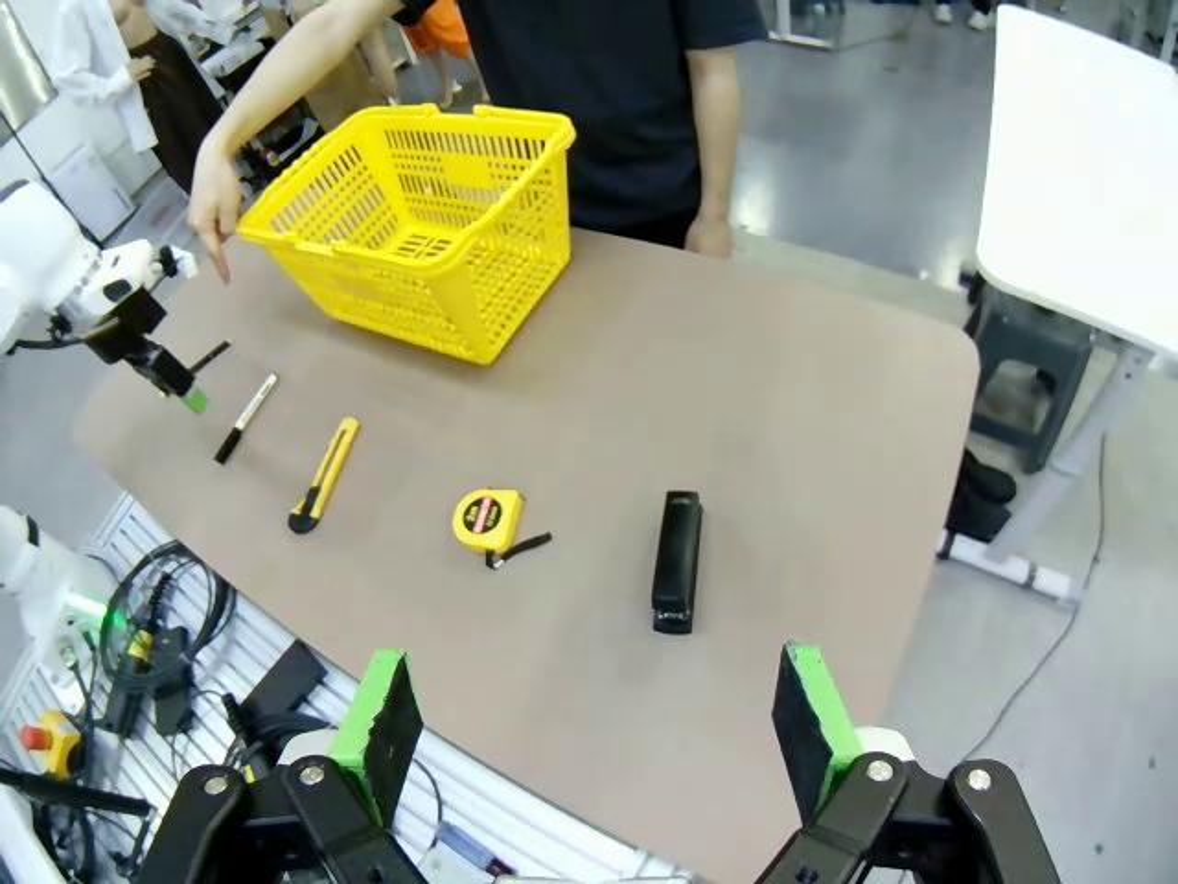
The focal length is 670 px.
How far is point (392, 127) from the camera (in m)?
0.770
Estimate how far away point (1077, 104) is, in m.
0.886
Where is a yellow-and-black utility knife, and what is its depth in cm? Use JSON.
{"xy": [304, 516], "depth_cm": 66.2}
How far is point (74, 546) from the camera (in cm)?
191.3
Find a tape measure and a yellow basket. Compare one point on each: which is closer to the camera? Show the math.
Tape measure: at (488, 514), depth ≈ 61.5 cm
Yellow basket: at (418, 221), depth ≈ 89.1 cm
Depths: 61.5 < 89.1
Closer to the camera: tape measure
